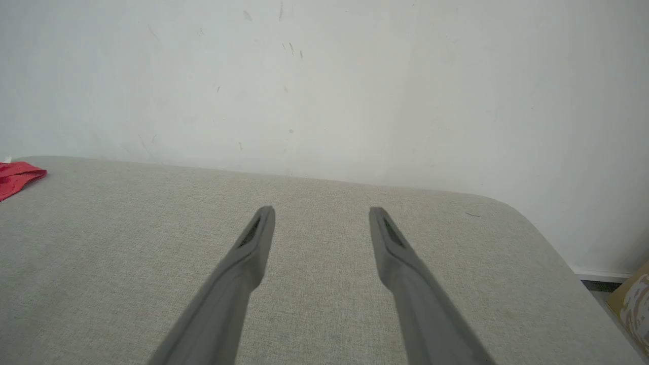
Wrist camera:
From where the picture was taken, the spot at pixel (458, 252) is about 0.31 m away.
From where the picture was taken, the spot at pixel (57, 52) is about 0.53 m away.
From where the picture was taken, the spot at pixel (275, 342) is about 0.21 m away.
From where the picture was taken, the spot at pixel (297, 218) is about 0.35 m away.
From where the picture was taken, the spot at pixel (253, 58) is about 0.48 m away.
